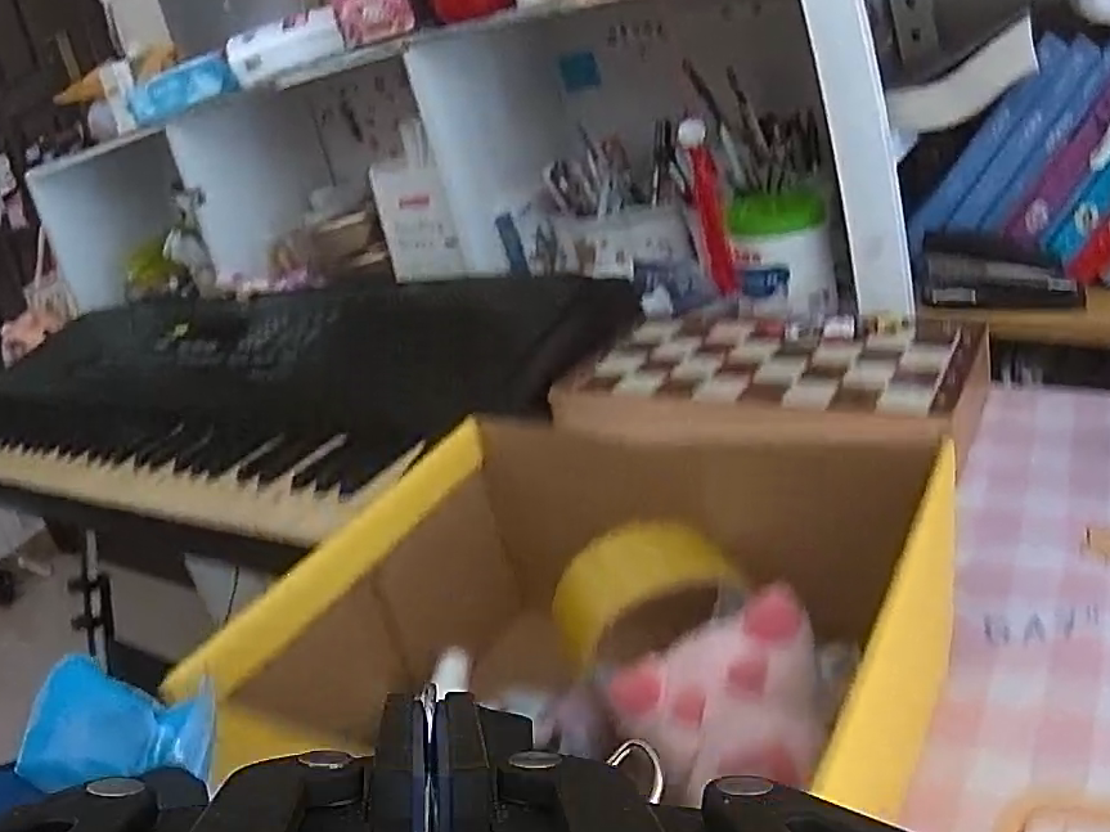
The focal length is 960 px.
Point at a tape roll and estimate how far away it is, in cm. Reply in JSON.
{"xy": [650, 581], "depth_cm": 37.3}
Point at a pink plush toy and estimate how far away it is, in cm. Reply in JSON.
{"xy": [728, 702], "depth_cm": 32.1}
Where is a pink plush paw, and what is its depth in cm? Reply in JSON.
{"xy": [772, 616], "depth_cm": 33.2}
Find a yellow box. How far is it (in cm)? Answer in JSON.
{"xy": [457, 557], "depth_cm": 46.5}
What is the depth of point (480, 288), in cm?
83.2
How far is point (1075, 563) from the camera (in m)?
0.40
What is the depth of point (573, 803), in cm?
8.8
